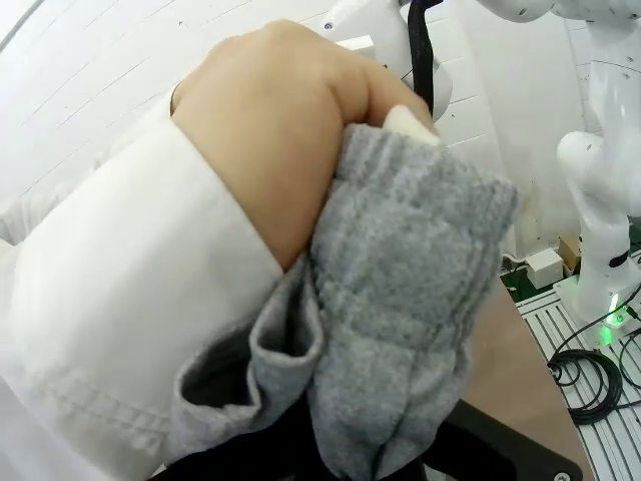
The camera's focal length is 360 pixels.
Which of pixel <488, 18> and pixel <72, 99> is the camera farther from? Pixel <72, 99> is the farther one.
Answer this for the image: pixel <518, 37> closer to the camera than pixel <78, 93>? Yes.
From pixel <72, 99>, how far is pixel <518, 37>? Estimated: 7.4 feet.
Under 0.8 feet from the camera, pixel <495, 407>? No.
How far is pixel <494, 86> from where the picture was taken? 4.7 feet.
